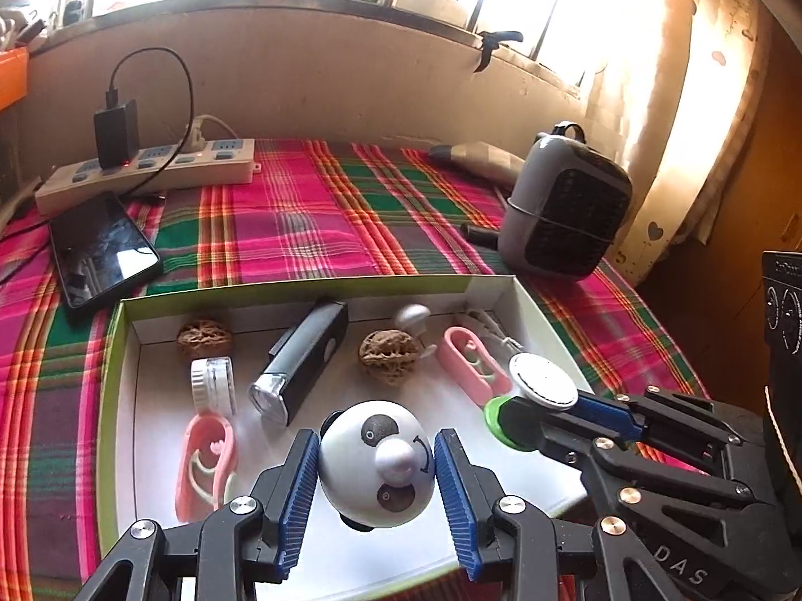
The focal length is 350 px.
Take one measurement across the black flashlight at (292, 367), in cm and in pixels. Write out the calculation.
True span ≈ 6.9 cm
Edges: (261, 417), (334, 301)
Apparent span = √((334 − 261)² + (417 − 301)²) = 137 px
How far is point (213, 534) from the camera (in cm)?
6.5
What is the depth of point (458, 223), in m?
0.338
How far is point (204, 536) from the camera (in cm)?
6.4
